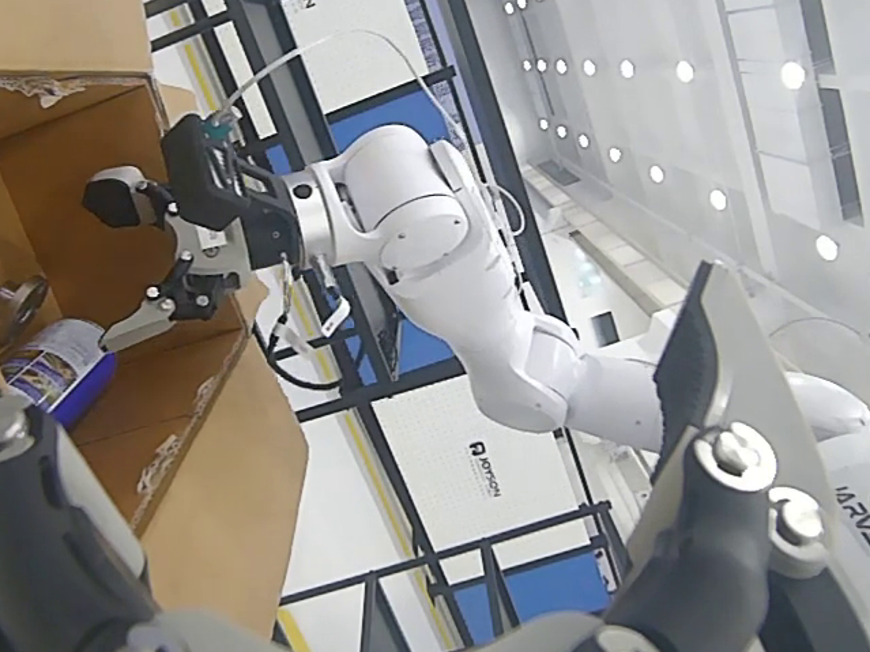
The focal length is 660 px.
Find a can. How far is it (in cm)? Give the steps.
Position in the image: (59, 366)
Edge pixels: (30, 338), (101, 390)
Size in pixels = √((101 − 30)² + (390 − 338)²) = 88 px
Actual size ≈ 6.2 cm
Depth = focal length × actual size ÷ size in pixels = 660 × 6.2 ÷ 88 = 46.5 cm
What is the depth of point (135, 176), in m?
0.489
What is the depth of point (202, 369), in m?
0.490
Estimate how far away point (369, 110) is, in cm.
326.2
